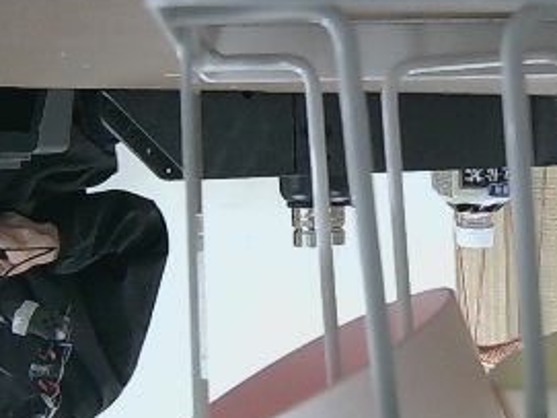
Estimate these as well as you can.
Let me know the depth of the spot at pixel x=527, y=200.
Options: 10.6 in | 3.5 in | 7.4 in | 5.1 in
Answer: 5.1 in
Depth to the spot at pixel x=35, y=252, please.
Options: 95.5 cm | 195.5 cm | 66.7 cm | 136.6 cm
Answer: 136.6 cm
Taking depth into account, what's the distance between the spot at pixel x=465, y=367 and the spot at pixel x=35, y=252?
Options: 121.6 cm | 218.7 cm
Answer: 121.6 cm
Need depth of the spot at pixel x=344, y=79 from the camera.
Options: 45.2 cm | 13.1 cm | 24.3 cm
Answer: 13.1 cm
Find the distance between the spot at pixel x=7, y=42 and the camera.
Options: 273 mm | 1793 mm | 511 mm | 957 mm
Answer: 273 mm
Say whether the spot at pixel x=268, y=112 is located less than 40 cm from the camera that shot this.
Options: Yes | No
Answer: No
